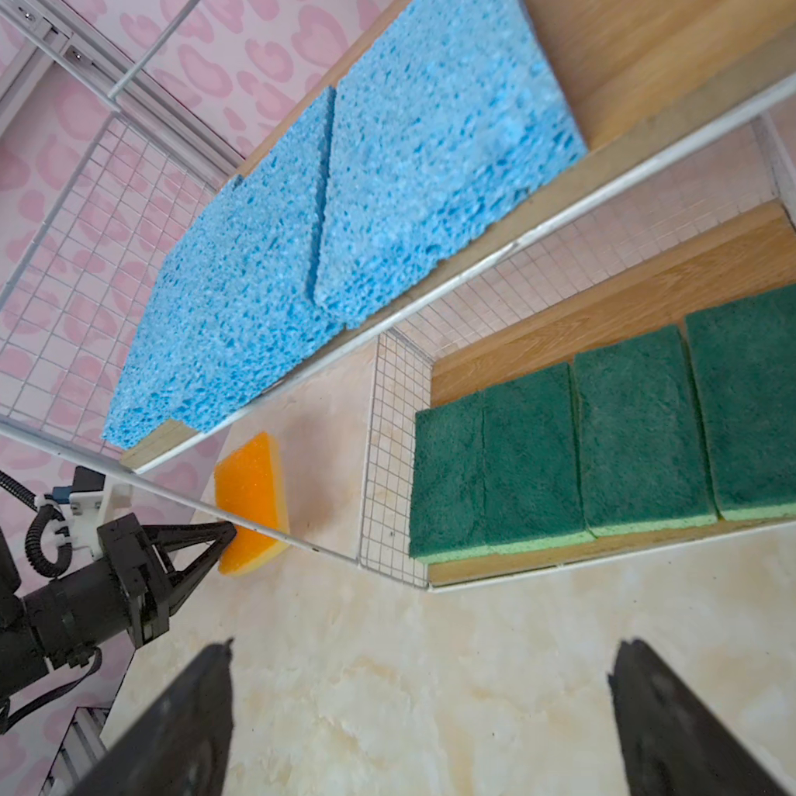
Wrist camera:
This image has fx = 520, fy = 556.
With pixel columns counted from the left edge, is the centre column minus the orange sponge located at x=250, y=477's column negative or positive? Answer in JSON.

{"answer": "positive"}

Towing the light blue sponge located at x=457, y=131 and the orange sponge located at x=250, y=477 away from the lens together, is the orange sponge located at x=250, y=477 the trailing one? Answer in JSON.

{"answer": "no"}

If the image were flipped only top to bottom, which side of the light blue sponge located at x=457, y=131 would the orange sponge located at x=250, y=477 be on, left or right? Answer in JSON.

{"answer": "left"}

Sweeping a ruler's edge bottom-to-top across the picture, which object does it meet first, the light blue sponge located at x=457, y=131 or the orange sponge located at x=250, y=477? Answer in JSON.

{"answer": "the orange sponge"}

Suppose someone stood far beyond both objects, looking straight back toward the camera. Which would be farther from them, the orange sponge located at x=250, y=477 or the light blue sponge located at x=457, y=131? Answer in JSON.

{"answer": "the light blue sponge"}

